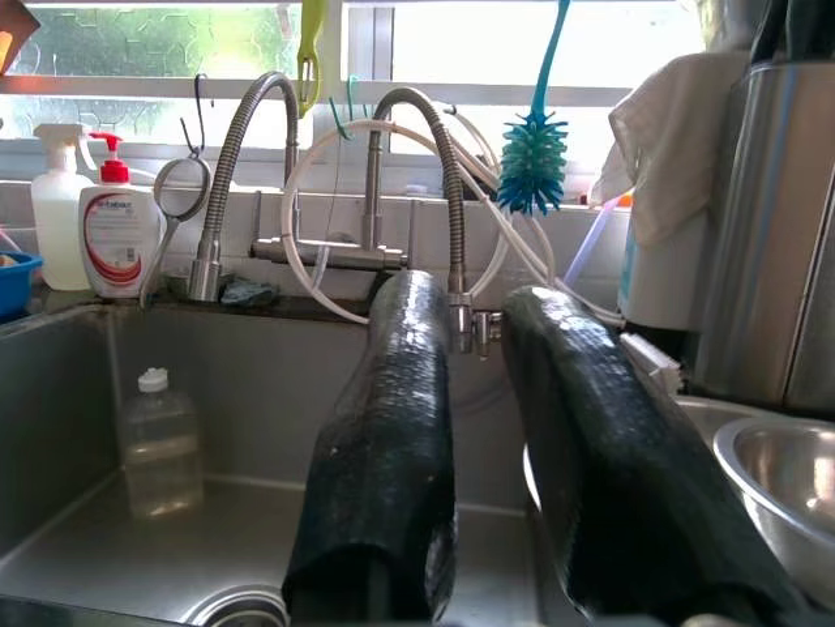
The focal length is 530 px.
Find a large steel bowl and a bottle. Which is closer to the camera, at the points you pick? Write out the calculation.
Large steel bowl: pixel (778, 463), depth ≈ 22.9 cm
Bottle: pixel (161, 438), depth ≈ 57.5 cm
Depths: 22.9 < 57.5
Closer: large steel bowl
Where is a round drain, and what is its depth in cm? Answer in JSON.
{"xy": [248, 606], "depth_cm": 48.3}
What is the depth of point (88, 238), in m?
0.610
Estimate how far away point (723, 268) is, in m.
0.369
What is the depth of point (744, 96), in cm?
36.4
